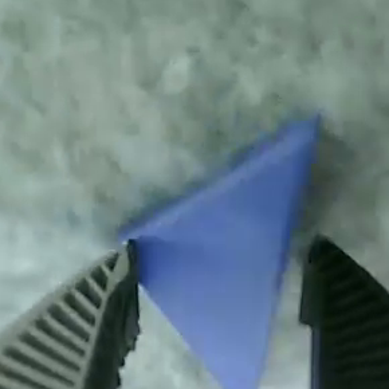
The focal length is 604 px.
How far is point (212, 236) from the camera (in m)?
0.12
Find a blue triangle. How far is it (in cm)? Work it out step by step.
Pixel: (231, 218)
Edge pixels: (128, 226), (284, 265)
Size in the image = √((284 − 128)² + (265 − 226)²) = 161 px
Real size ≈ 3.2 cm
Depth = focal length × real size / size in the image = 604 × 3.2 / 161 = 12.0 cm
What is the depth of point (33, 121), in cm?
11.6
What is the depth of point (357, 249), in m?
0.12
